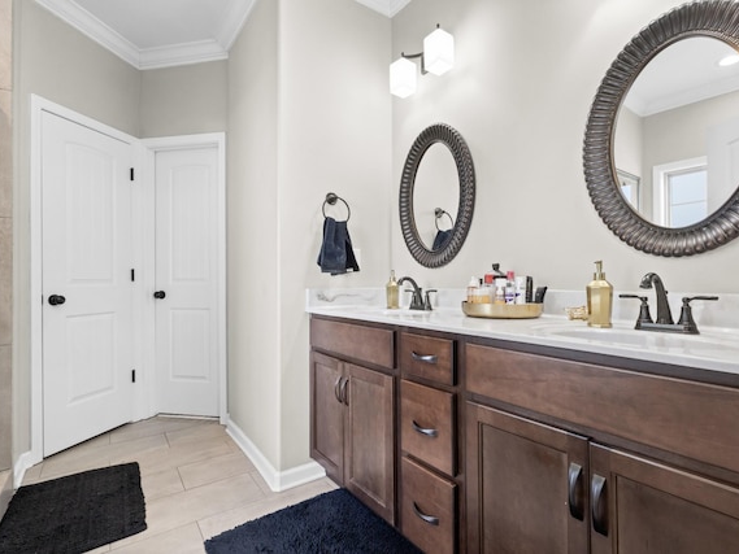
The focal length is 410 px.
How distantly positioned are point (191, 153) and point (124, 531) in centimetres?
251

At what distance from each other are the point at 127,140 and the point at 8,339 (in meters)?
1.66

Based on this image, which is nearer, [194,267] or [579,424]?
[579,424]

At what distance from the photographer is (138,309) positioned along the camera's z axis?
317 centimetres

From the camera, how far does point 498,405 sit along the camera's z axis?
3.72 ft

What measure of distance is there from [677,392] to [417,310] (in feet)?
4.36

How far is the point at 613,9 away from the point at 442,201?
1.04 metres

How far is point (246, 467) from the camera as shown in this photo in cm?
234

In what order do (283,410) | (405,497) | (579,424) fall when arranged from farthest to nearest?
(283,410)
(405,497)
(579,424)

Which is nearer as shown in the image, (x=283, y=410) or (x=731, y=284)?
(x=731, y=284)

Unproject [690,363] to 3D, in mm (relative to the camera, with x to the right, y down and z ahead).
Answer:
(601, 163, 734)

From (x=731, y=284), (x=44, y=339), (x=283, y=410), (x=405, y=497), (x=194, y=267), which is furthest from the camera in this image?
(x=194, y=267)

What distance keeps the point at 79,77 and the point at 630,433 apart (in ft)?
11.6

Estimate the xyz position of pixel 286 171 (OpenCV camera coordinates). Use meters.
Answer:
(-0.43, -0.55, 2.14)

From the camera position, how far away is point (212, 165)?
10.5 feet

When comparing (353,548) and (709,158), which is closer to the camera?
(709,158)

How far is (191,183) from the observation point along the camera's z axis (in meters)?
3.21

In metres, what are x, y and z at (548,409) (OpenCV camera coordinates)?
(0.45, 0.33, 1.00)

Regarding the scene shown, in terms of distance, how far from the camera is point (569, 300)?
154 cm

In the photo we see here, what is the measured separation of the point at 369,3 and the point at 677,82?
5.93 ft

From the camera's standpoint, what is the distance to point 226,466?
2.37 metres

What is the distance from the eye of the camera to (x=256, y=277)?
8.09 ft

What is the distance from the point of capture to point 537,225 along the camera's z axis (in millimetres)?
1683
